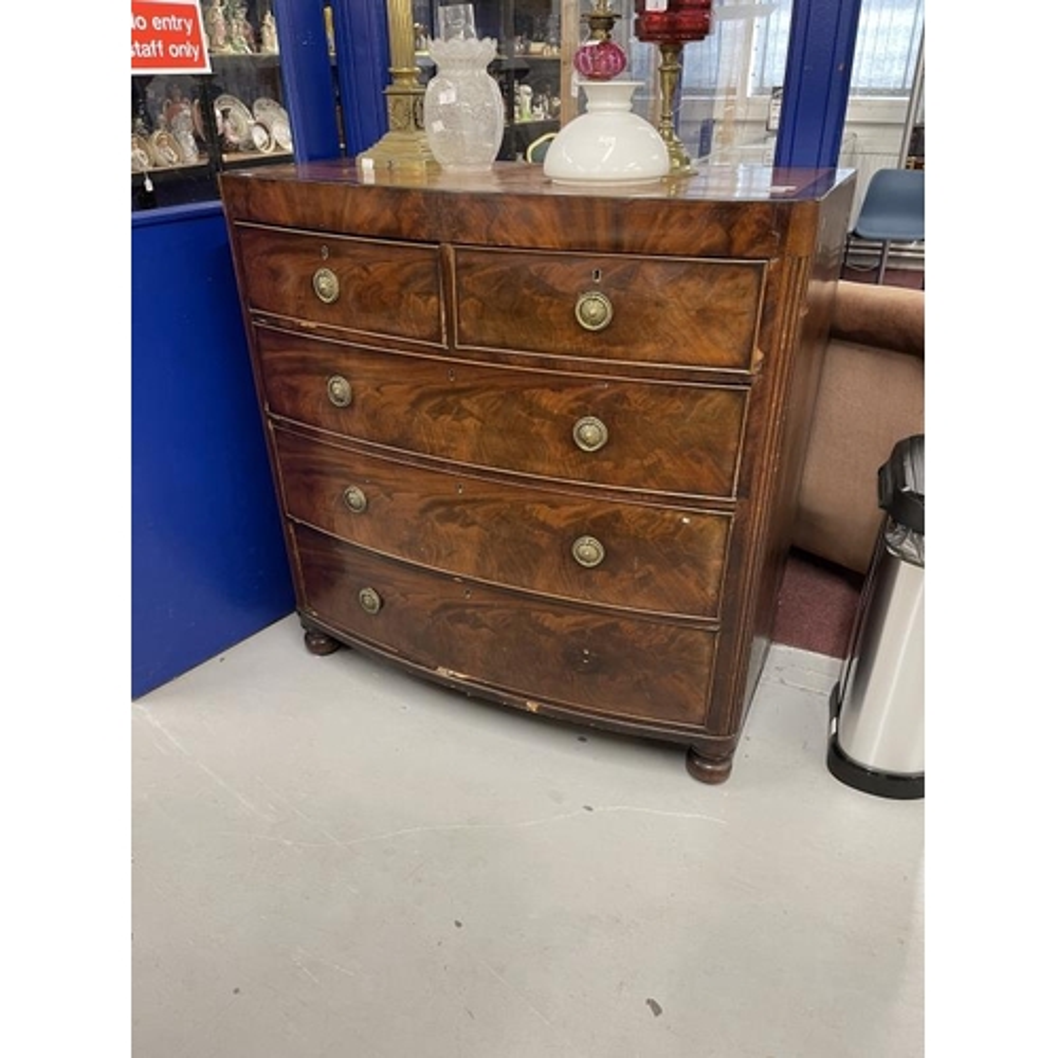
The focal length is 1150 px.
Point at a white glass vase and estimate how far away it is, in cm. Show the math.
Location: (464, 106)
Opposite edges: (462, 41), (466, 172)
Apparent size = sqrt((466 - 462)^2 + (172 - 41)^2) = 131 px
Physical size: about 22.4 cm
Distance from the camera = focal length * physical size / apparent size = 1150 * 22.4 / 131 = 196.6 cm
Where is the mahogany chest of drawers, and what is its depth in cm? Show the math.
Location: (544, 424)
Opposite edges: (227, 174), (773, 610)
Apparent size = sqrt((773 - 227)^2 + (610 - 174)^2) = 699 px
Physical size: about 116.0 cm
Distance from the camera = focal length * physical size / apparent size = 1150 * 116.0 / 699 = 190.8 cm
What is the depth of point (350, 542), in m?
2.22
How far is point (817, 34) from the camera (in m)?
2.01
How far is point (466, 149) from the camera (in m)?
1.99
